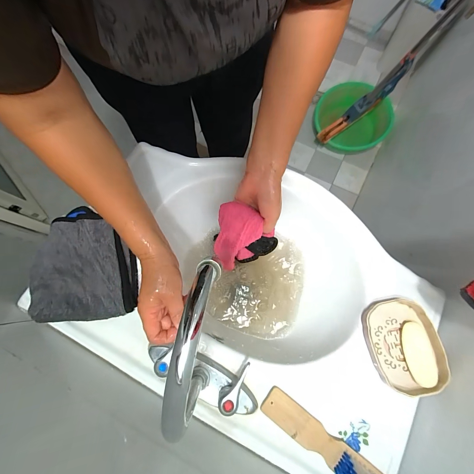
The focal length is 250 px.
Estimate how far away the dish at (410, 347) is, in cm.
39.0
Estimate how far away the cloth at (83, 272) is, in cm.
41.1
